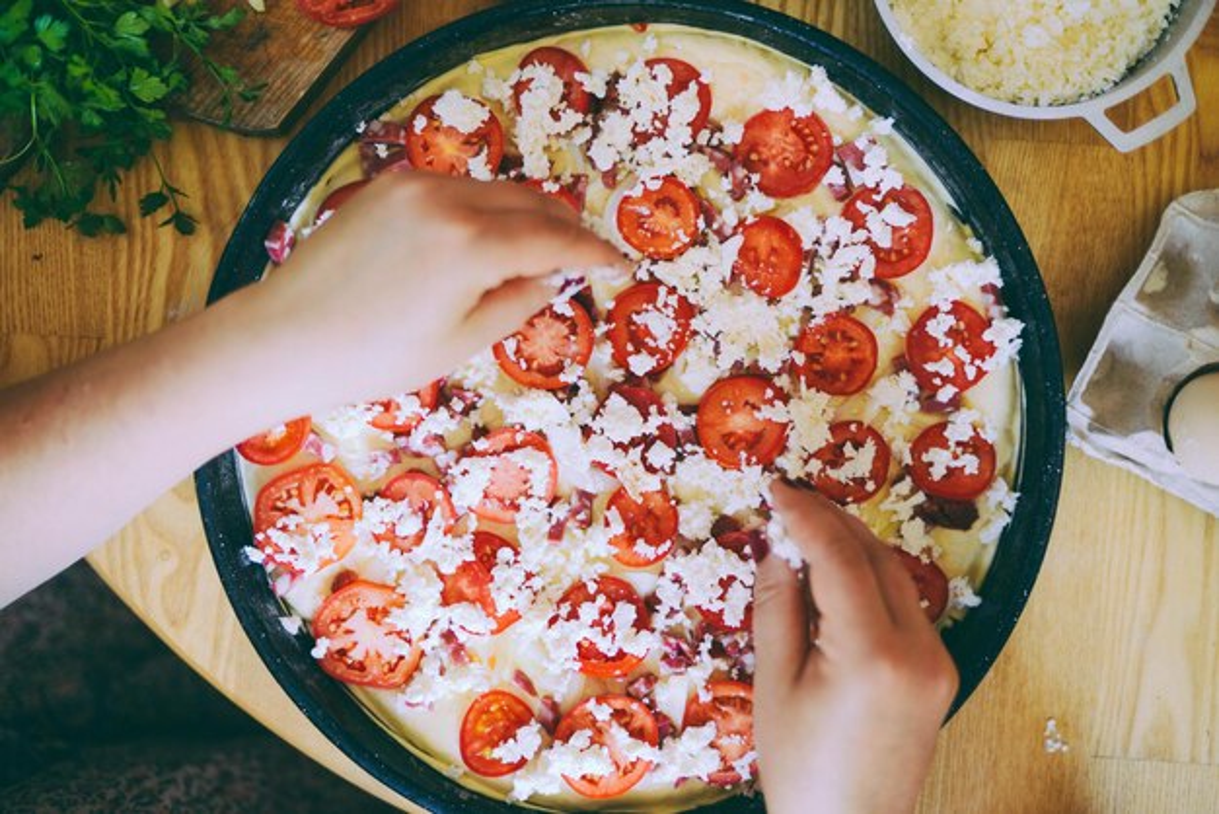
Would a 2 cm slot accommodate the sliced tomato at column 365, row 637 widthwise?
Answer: no
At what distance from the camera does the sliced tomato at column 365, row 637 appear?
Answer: 74.1 cm
